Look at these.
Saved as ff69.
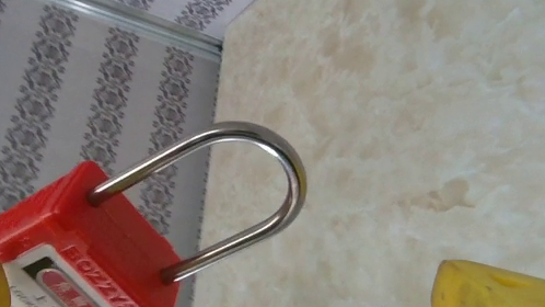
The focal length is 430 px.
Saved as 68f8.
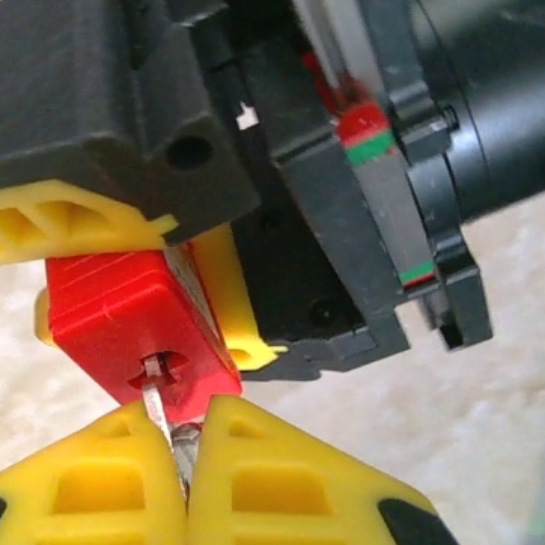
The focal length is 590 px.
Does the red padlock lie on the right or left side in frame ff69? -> Left.
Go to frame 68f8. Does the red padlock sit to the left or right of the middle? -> Left.
